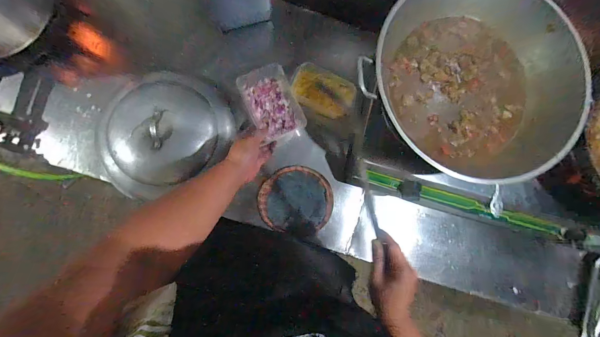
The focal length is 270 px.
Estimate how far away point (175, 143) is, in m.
0.612
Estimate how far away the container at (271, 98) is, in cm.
66.6
